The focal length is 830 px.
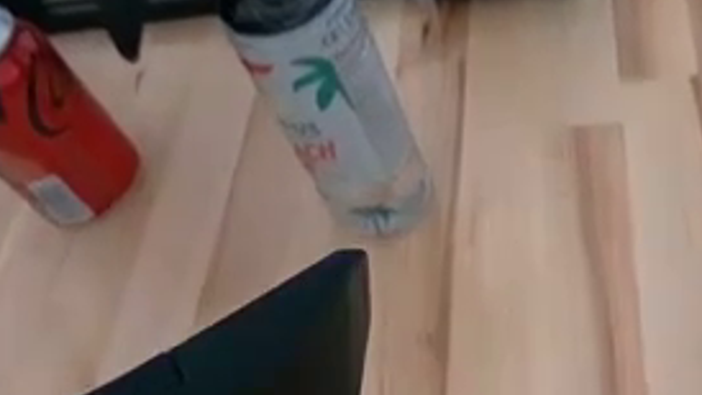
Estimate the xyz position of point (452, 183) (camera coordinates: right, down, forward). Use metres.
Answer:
(0.058, -0.008, 0.466)

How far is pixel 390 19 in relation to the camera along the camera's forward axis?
562 mm

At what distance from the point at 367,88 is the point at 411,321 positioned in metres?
0.123

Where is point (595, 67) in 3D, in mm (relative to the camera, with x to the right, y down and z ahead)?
(148, -78, 480)

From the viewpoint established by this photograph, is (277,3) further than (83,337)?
No

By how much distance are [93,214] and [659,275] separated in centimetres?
33.0

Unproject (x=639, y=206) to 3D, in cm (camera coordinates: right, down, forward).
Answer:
(15.1, 0.5, 41.7)

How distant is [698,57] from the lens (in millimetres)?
459

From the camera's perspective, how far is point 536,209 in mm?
437

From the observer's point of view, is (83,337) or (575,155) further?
(83,337)

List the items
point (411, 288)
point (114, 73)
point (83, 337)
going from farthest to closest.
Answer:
point (114, 73) > point (83, 337) > point (411, 288)

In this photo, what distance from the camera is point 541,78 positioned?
1.603 feet

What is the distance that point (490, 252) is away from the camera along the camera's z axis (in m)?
0.431

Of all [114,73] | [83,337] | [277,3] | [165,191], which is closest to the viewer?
[277,3]

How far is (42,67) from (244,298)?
159 millimetres

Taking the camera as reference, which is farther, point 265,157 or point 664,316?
point 265,157

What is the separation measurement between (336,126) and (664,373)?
18.8 centimetres

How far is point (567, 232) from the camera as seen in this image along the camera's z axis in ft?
1.388

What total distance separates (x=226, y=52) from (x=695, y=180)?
1.093ft

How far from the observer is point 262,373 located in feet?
0.247

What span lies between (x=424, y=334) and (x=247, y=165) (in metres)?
0.169

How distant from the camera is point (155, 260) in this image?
50.2 cm

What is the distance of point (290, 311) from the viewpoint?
88 mm
